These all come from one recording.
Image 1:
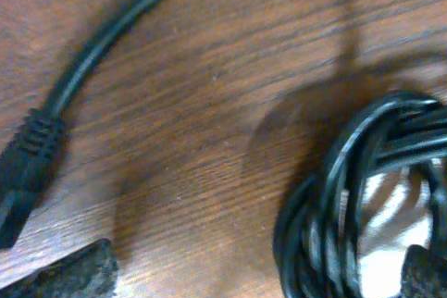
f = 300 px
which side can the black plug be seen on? left
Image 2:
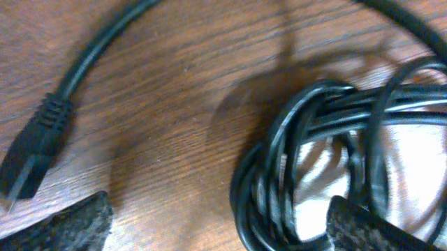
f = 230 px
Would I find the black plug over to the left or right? left
